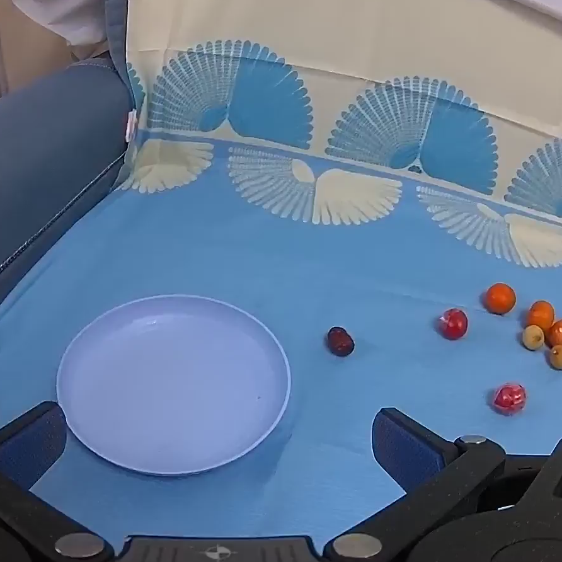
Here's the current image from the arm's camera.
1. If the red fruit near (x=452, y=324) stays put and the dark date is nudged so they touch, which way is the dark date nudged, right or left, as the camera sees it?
Right
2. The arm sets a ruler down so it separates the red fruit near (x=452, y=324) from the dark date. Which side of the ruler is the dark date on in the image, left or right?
Left
